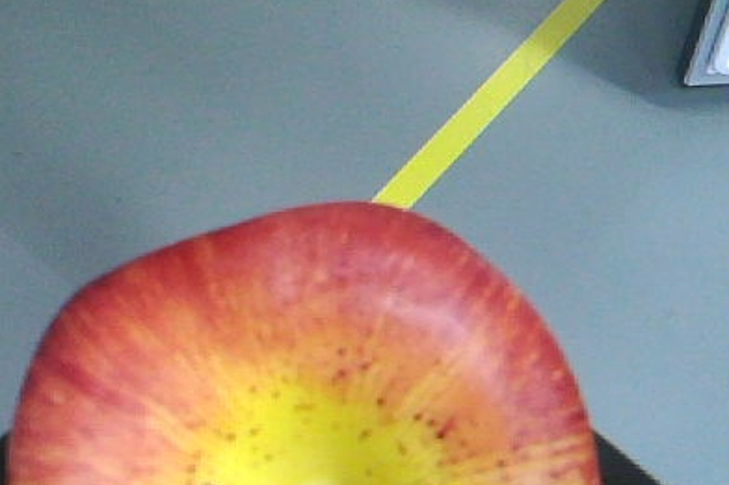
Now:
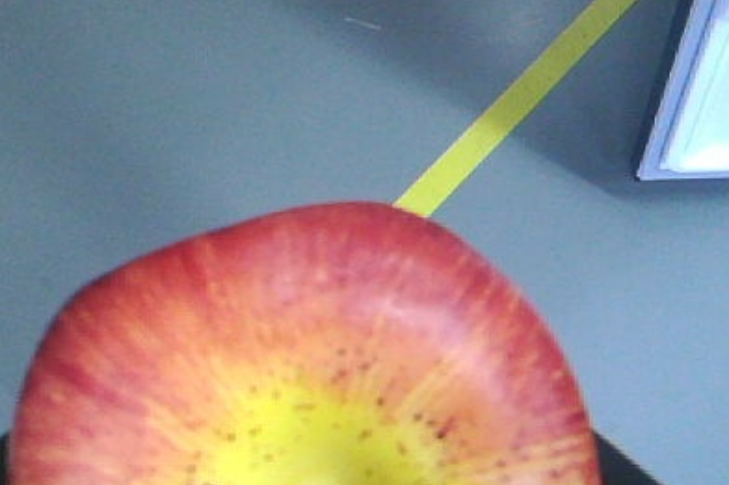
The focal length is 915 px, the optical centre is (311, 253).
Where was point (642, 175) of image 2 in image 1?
[690, 81]
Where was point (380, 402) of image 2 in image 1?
moved
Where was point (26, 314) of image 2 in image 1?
[103, 233]
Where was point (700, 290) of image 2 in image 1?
out of view
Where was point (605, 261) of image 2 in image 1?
[658, 163]
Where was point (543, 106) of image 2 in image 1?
[589, 26]
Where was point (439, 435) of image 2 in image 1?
moved
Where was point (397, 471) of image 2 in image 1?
moved
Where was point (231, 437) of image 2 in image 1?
moved
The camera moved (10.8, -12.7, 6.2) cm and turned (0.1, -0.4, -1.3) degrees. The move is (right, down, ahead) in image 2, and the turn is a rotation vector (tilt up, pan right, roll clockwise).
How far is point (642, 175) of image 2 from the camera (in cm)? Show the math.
In image 1: (690, 81)
Lens distortion: small
Without the rotation = (690, 81) rotated by (-0.1, 0.4, 1.3) degrees = (701, 91)
Parallax in y = 91 - 175 = -84 px
Pixels from centre = 91 - 253 = -162 px
Depth = (focal length * move down - pixels from centre * move ahead) / parallax = (915 * (-12.7) - (-162) * 6.2) / (-84) = (-11620.5 - (-1004.4)) / (-84) = -10616.1 / (-84) = 126.4 cm
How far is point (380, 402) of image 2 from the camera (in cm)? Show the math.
In image 1: it moved, so can't triangulate
Estimated depth ≈ 10.1 cm
